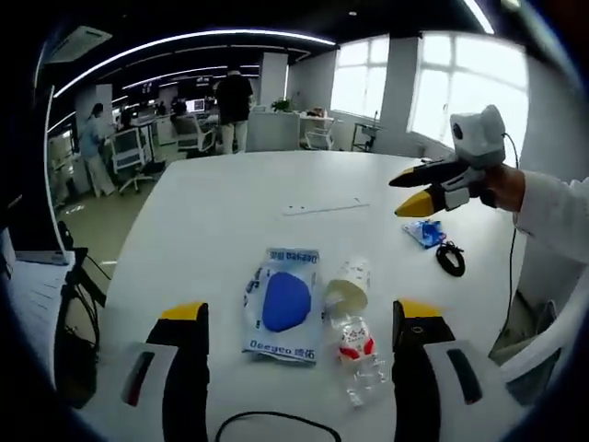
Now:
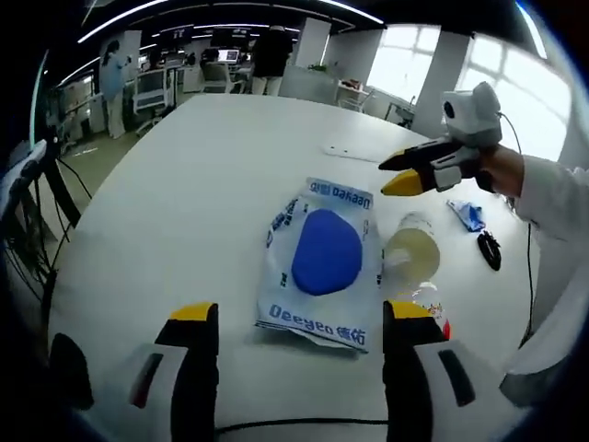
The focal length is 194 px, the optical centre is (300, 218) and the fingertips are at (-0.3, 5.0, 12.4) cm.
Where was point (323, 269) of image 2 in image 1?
[282, 314]
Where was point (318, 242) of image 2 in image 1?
[279, 296]
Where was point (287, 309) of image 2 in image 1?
[260, 342]
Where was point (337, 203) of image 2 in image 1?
[290, 265]
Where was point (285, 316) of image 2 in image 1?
[259, 346]
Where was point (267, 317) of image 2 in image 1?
[248, 347]
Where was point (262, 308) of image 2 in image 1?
[245, 342]
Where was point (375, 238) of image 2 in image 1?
[320, 285]
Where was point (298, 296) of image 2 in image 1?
[267, 333]
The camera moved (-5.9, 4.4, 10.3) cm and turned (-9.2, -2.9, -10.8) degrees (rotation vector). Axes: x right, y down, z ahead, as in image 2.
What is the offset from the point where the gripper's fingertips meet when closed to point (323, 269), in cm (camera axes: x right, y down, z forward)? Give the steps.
In image 1: (282, 314)
Lens distortion: too large to triangulate
Depth by eye ≈ 18.8 cm
Right of the camera = (x - centre x) * depth / focal length = (323 - 300) * 18.8 / 194 = 2.2 cm
Down from the camera = (y - centre y) * depth / focal length = (269 - 218) * 18.8 / 194 = 4.9 cm
Offset = (right, down, depth) - fingertips = (2.2, 4.9, 18.8) - (-0.3, 5.0, 12.4) = (2.5, -0.1, 6.4) cm
Would the fingertips close on that exact spot? no
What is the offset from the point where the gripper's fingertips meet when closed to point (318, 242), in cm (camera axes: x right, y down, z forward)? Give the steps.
In image 1: (279, 296)
Lens distortion: too large to triangulate
Depth by eye ≈ 20.9 cm
Right of the camera = (x - centre x) * depth / focal length = (318 - 300) * 20.9 / 194 = 1.9 cm
Down from the camera = (y - centre y) * depth / focal length = (242 - 218) * 20.9 / 194 = 2.6 cm
Offset = (right, down, depth) - fingertips = (1.9, 2.6, 20.9) - (-0.3, 5.0, 12.4) = (2.2, -2.4, 8.5) cm
Would the fingertips close on that exact spot? no
